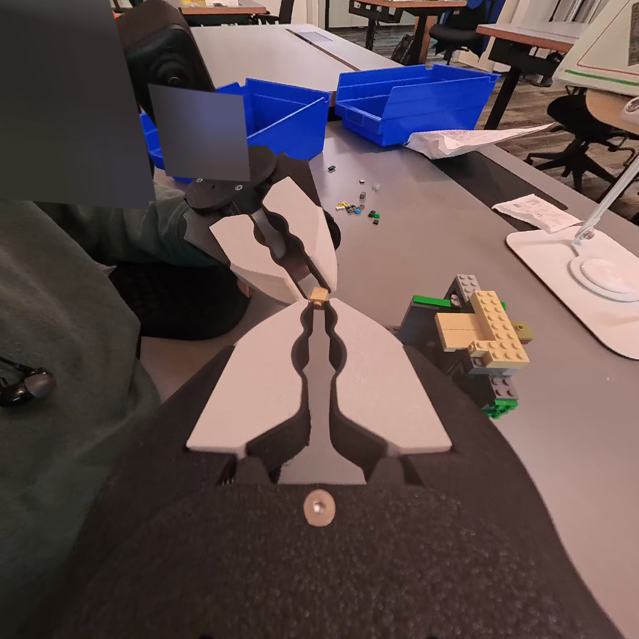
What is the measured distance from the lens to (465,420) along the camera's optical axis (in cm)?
7.0

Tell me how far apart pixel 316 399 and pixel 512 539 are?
215 millimetres

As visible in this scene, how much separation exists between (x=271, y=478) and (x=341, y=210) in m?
0.404

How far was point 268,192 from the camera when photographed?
0.181 metres

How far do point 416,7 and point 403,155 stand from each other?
3.001 meters

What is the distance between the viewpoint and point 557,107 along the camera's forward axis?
1.706 metres

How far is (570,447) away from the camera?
0.235 metres

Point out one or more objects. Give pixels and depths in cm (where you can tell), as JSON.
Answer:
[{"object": "brick", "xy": [319, 296]}, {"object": "paper bag", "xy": [467, 138]}, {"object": "part-built model", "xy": [477, 338], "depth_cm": 19.8}, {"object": "grey table", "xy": [432, 242], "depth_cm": 40.8}]

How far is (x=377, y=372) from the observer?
0.277 feet

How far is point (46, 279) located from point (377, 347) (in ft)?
0.870

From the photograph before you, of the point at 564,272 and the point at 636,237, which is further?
the point at 636,237

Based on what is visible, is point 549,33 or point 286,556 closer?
point 286,556

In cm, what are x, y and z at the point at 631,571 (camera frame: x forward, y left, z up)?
(18.6, -21.6, -17.5)

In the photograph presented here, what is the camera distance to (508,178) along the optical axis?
536 mm

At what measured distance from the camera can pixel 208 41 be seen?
1077mm

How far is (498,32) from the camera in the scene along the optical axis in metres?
1.543

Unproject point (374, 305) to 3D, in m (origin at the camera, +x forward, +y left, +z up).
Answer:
(0.331, -0.068, 0.018)

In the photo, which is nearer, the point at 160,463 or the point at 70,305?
the point at 160,463
